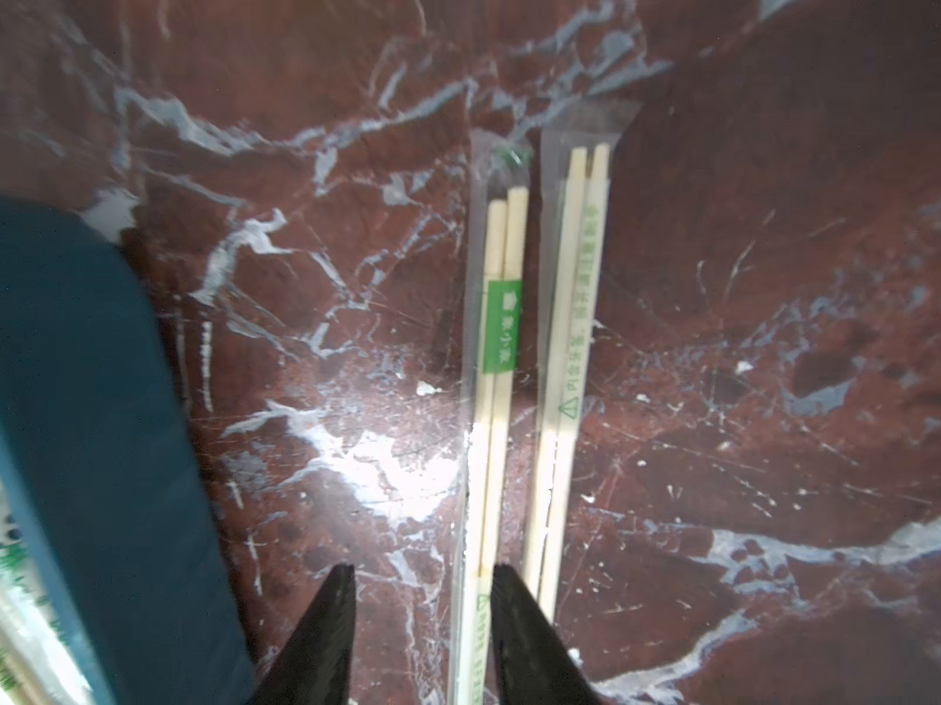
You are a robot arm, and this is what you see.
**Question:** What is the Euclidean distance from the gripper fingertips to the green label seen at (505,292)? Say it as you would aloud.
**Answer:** Three inches.

